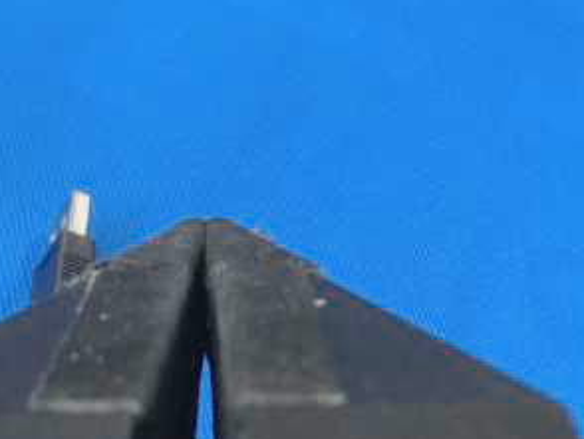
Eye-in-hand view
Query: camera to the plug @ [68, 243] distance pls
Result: 25.7 cm
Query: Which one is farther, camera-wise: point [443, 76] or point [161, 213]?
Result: point [443, 76]
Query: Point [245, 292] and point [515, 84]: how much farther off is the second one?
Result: 22.5 cm
